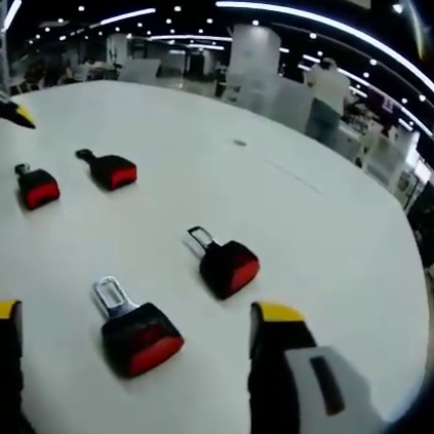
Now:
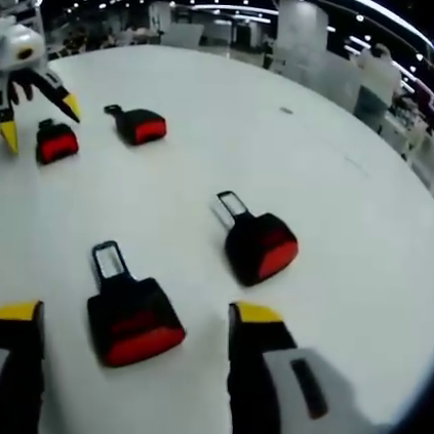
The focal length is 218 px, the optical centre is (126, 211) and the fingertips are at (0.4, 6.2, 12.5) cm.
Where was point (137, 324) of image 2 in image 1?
[147, 337]
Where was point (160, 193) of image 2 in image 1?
[139, 232]
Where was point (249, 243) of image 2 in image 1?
[220, 266]
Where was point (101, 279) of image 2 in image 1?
[106, 309]
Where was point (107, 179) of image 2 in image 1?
[90, 222]
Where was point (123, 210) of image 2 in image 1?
[111, 250]
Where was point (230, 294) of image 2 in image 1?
[209, 308]
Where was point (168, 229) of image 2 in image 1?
[151, 262]
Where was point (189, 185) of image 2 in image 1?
[162, 223]
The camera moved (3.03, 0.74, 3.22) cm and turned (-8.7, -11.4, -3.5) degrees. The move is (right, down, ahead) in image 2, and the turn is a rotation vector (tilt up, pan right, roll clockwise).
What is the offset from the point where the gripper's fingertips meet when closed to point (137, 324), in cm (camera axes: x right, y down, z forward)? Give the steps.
In image 1: (147, 337)
Lens distortion: noticeable, but triangulation still works here
With the camera's turn undone = (147, 337) rotated by (8.7, 11.4, 3.5) degrees = (182, 302)
Disparity in x = 182 - 137 = 45 px
Pixels from centre = 182 - 126 = 56 px
Depth = (focal length × move right - pixels from centre × move ahead) / disparity = (218 × 3.03 - 56 × 3.22) / 45 = (660.54 - 180.32) / 45 = 480.22 / 45 = 10.7 cm
Right of the camera ≈ 0.6 cm
Down from the camera ≈ 6.2 cm
From the fingertips = (right, down, depth) - fingertips = (0.6, 6.2, 10.7) - (0.4, 6.2, 12.5) = (0.2, 0.0, -1.8) cm
Would closing now pinch that exact spot? yes
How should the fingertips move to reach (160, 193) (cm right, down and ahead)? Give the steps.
In image 1: (139, 232)
Lens distortion: small
With the camera's turn undone = (139, 232) rotated by (8.7, 11.4, 3.5) degrees = (183, 201)
Disparity in x = 183 - 160 = 23 px
Pixels from centre = 183 - 126 = 57 px
Depth = (focal length × move right - pixels from centre × move ahead) / disparity = (218 × 3.03 - 57 × 3.22) / 23 = (660.54 - 183.54) / 23 = 477 / 23 = 20.7 cm
Right of the camera = (x - centre x) × depth / focal length = (160 - 126) × 20.7 / 218 = 3.2 cm
Down from the camera = (y - centre y) × depth / focal length = (193 - 211) × 20.7 / 218 = -1.7 cm
From the fingertips = (right, down, depth) - fingertips = (3.2, -1.7, 20.7) - (0.4, 6.2, 12.5) = (2.8, -7.9, 8.2) cm
Would closing now pinch that exact spot? no
